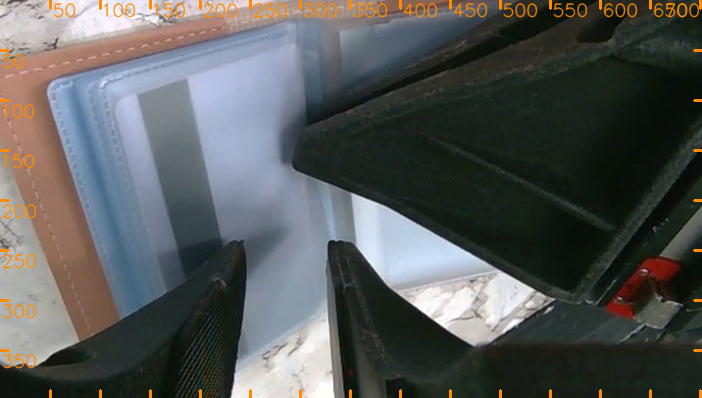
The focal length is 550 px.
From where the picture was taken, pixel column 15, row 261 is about 0.13 metres away.
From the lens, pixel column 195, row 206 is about 0.14 metres away.
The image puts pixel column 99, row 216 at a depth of 0.13 metres.
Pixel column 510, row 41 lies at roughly 0.13 metres from the camera.
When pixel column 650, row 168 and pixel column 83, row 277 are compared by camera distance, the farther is pixel column 83, row 277.
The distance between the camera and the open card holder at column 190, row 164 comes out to 0.14 metres.
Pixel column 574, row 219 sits 0.13 metres from the camera.
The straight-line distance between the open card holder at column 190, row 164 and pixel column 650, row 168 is 0.10 metres.
